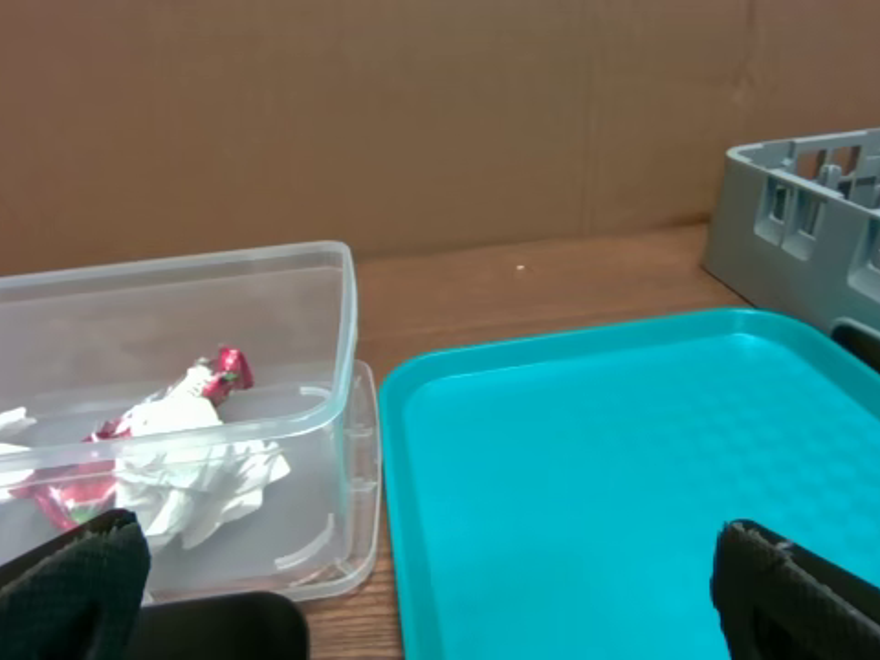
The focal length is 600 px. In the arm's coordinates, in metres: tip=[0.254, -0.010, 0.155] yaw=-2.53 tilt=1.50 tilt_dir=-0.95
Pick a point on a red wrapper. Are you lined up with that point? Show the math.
Red wrapper: at (70, 492)
Going straight down, the gripper lands: below the picture
Error right in the picture ≈ -0.160 m
Error up in the picture ≈ 0.117 m
Picture right, in the arm's axes = (cos(yaw), sin(yaw)) = (cos(-2.53), sin(-2.53)) = (-0.819, -0.574)
Picture up, in the arm's axes = (-sin(yaw), cos(yaw)) = (0.574, -0.819)
Move = error right × picture right + error up × picture up = -0.160 × (-0.819, -0.574) + 0.117 × (0.574, -0.819) = (0.198, -0.004) m
Goal = tip + move = (0.254, -0.010) + (0.198, -0.004) = (0.452, -0.014) m
Length of the move = √(0.198² + (-0.004)²) = 0.198 m
Lined up (within 0.02 m)? 0.198 ≥ 0.02, so no
